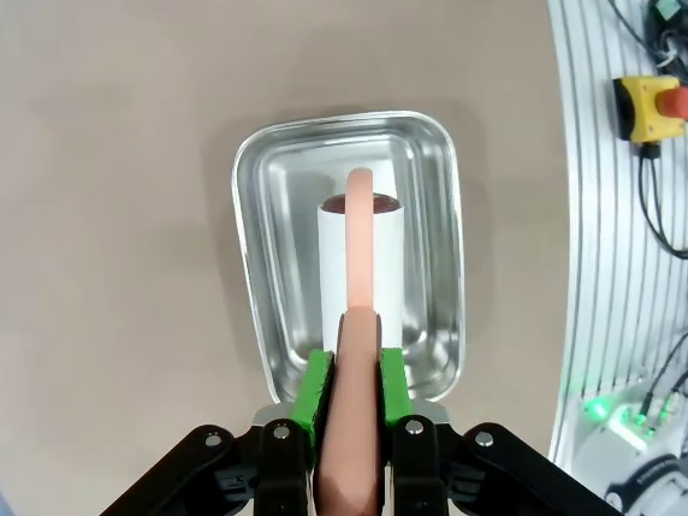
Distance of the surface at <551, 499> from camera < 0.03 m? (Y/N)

N

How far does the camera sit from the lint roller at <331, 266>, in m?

0.21

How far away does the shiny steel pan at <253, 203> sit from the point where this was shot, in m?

0.26

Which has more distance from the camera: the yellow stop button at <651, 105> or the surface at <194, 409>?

yellow stop button at <651, 105>

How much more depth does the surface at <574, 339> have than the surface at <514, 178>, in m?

0.21

